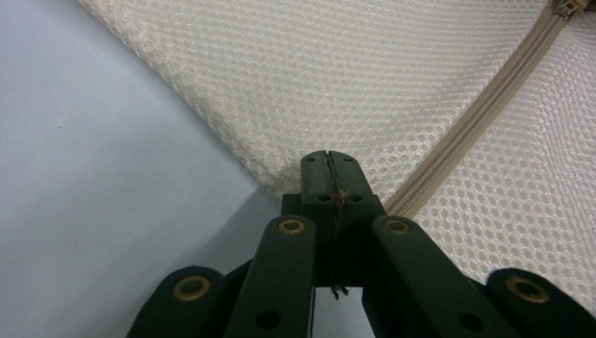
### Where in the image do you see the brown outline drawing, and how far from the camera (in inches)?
The camera can't see the brown outline drawing from here.

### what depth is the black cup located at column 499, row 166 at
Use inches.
This photo doesn't show any black cup.

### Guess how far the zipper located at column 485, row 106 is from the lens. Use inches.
Approx. 5.3 in.

